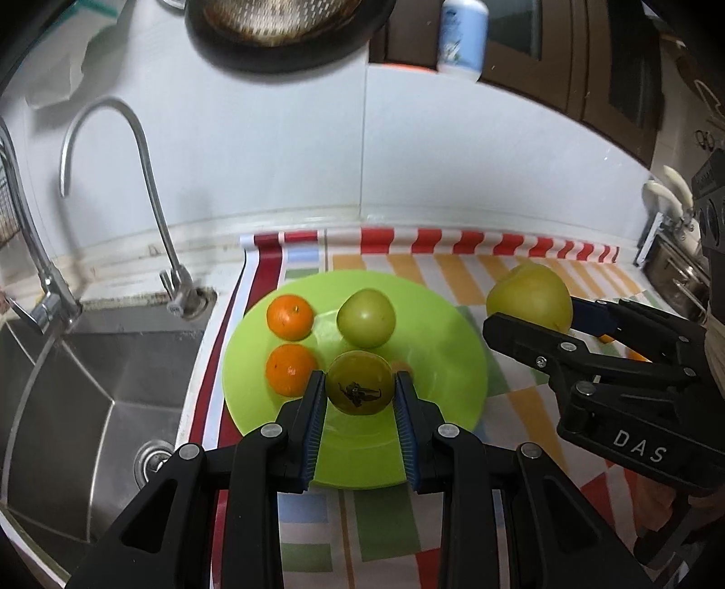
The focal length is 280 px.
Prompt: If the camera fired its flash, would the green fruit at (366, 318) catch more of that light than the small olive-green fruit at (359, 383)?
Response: no

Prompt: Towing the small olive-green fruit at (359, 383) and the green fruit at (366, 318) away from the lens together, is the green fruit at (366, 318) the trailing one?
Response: no

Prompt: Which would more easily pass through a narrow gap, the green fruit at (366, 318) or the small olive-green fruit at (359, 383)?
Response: the small olive-green fruit

